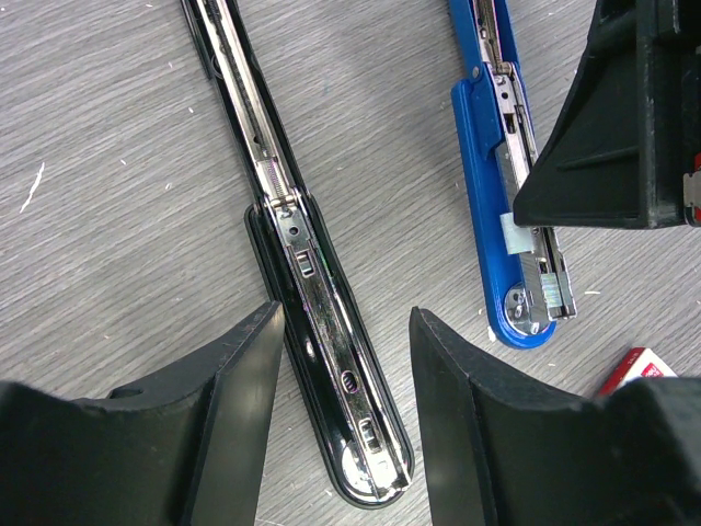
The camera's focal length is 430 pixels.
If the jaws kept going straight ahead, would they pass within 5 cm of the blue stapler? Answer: No
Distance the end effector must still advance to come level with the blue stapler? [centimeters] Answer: 5.6
